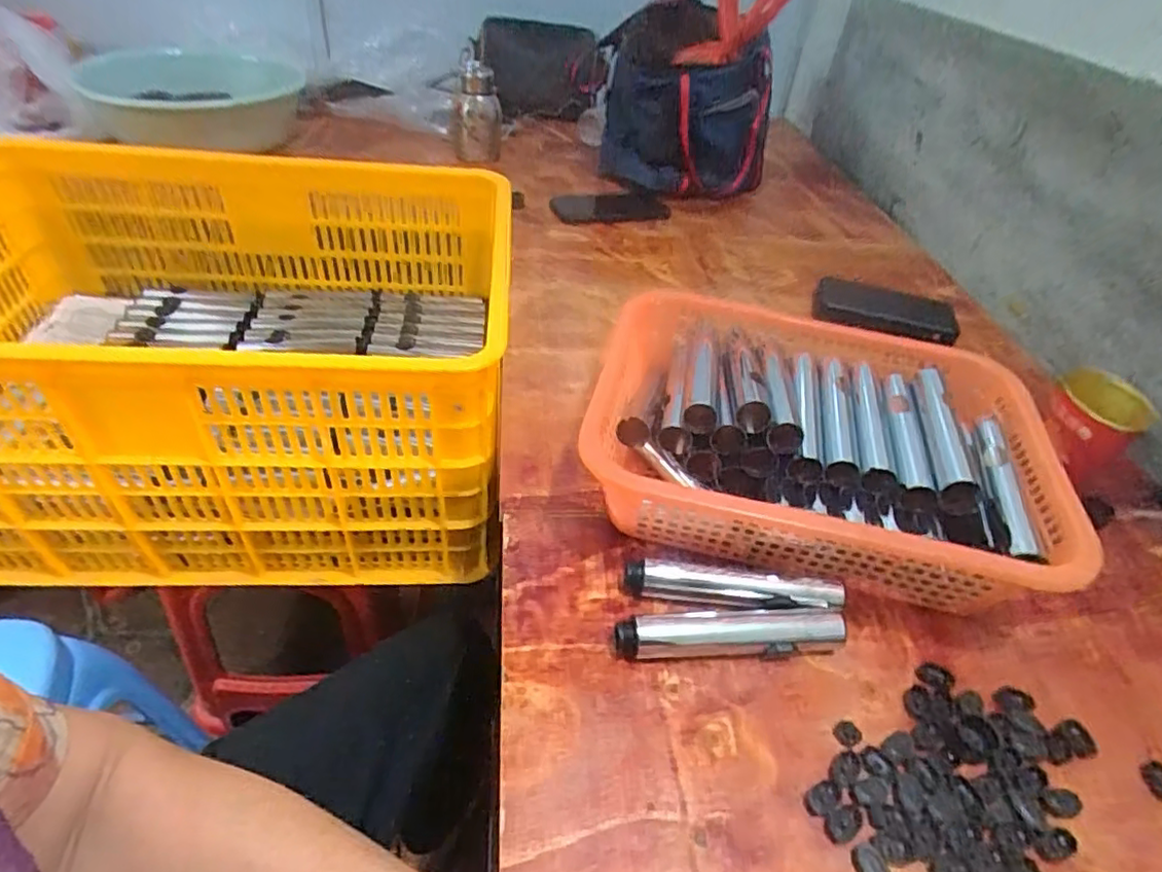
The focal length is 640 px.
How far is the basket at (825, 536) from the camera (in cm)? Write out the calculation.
Opposite edges: (576, 435), (1105, 558)
True span ≈ 43.6 cm
Span in the image = sqrt((1105 - 576)^2 + (558 - 435)^2) = 543 px
Depth = focal length * true span / span in the image = 640 * 43.6 / 543 = 51.4 cm
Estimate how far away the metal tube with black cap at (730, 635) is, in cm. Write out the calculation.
Opposite edges: (613, 638), (846, 628)
True span ≈ 15.5 cm
Span in the image = sqrt((846 - 613)^2 + (638 - 628)^2) = 233 px
Depth = focal length * true span / span in the image = 640 * 15.5 / 233 = 42.6 cm
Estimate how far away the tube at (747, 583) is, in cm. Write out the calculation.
Opposite edges: (622, 573), (845, 603)
True span ≈ 15.7 cm
Span in the image = sqrt((845 - 622)^2 + (603 - 573)^2) = 225 px
Depth = focal length * true span / span in the image = 640 * 15.7 / 225 = 44.7 cm
